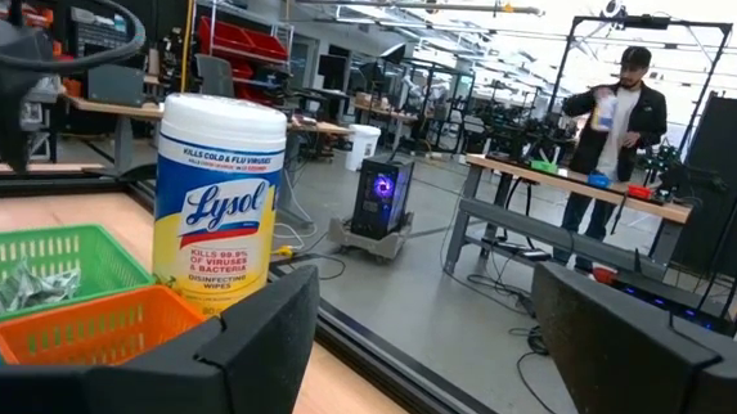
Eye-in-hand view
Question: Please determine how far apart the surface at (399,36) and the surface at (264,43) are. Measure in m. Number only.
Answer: 1.9

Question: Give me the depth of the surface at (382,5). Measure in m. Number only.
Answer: 4.7

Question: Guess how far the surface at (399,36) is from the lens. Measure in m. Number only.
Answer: 5.0

